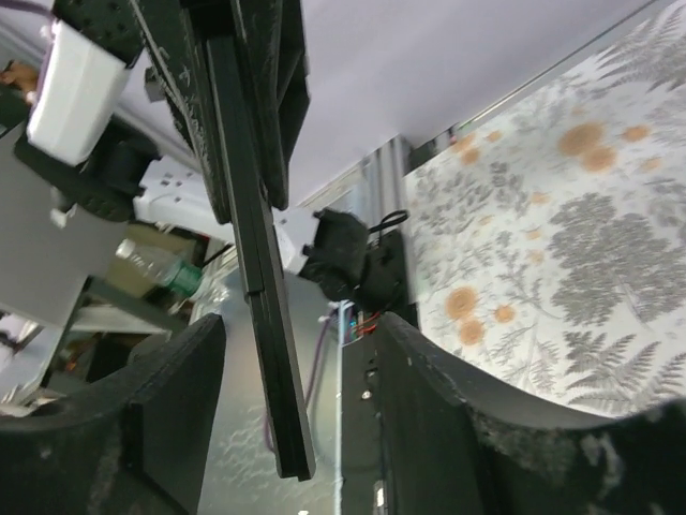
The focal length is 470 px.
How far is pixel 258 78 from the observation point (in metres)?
0.166

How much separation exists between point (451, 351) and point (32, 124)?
466mm

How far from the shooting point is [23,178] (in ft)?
6.671

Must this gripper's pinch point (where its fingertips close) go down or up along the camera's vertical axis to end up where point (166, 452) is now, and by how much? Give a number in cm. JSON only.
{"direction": "down", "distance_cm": 1.7}

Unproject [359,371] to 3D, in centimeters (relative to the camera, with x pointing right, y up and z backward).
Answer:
(1.9, -14.2, -57.8)

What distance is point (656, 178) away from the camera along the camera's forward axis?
44.8cm

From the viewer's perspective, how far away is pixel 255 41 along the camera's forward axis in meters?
0.166

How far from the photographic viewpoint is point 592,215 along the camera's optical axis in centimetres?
47.5

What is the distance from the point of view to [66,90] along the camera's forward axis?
34.8cm

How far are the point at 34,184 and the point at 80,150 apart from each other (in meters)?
2.071

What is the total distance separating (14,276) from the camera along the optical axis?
1947 mm

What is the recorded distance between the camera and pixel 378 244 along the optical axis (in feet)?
2.176

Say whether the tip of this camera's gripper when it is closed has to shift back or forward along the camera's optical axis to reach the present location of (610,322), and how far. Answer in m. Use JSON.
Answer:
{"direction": "forward", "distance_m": 0.263}

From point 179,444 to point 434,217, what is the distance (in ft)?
1.858

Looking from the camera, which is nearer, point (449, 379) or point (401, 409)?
point (449, 379)

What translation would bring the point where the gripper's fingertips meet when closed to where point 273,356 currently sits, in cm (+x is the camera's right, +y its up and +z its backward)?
(-0.6, -0.9, 1.5)

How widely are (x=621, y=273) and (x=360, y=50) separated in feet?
1.502

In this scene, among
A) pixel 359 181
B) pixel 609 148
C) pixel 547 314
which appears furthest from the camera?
pixel 359 181

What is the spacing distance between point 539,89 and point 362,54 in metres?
0.246

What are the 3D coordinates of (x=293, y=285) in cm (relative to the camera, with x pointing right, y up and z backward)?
(-8.6, -4.8, -77.9)

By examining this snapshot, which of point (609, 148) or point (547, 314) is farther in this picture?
point (609, 148)

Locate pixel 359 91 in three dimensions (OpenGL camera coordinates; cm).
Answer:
(2.4, 25.9, -73.1)

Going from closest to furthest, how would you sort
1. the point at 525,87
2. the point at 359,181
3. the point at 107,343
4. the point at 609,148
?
the point at 609,148
the point at 525,87
the point at 359,181
the point at 107,343

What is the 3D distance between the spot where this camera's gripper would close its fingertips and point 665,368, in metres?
0.344

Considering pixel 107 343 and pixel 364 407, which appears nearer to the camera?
pixel 364 407

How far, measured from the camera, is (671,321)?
38.2 cm

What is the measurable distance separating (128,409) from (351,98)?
726mm
